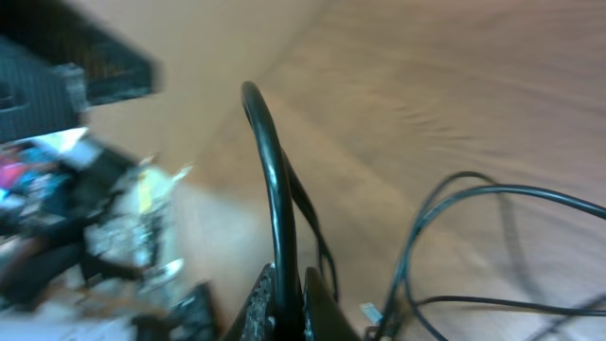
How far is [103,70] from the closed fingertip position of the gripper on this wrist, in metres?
0.130

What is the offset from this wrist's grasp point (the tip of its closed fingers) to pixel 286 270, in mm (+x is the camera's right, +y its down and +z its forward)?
(-3, -9, -18)

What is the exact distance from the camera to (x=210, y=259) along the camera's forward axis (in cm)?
63.3

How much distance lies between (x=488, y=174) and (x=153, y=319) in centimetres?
47.1

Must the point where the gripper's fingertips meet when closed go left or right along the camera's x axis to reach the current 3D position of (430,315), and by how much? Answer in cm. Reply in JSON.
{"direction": "right", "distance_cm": 14.6}

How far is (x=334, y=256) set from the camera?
0.455 meters

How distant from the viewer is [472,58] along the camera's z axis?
0.474 metres

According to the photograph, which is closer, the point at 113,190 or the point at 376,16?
the point at 376,16

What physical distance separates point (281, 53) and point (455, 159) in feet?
2.013

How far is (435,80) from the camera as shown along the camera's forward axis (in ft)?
1.633

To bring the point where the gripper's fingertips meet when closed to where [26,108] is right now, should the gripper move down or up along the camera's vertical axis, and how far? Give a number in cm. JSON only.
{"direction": "up", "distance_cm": 5.4}

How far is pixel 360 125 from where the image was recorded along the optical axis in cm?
55.3

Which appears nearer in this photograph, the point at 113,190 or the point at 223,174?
the point at 223,174

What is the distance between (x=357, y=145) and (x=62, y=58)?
446mm

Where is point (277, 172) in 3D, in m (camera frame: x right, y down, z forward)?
(-0.006, 0.001, 0.083)

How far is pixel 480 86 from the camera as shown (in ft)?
1.445

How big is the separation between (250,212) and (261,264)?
125 millimetres

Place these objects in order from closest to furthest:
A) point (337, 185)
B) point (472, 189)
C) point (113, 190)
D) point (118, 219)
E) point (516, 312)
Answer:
point (516, 312) → point (472, 189) → point (337, 185) → point (118, 219) → point (113, 190)

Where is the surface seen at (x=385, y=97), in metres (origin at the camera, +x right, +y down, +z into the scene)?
(0.153, -0.128, 0.547)

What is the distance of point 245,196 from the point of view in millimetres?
664

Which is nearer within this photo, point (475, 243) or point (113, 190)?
point (475, 243)

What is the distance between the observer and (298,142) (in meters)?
0.641

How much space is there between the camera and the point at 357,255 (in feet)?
1.418

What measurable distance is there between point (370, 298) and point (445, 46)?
0.424 meters

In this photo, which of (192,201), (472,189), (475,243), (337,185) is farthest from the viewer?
(192,201)

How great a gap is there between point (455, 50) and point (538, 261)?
348 mm

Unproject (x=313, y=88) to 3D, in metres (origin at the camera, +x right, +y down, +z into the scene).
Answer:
(0.031, -0.184, 0.703)
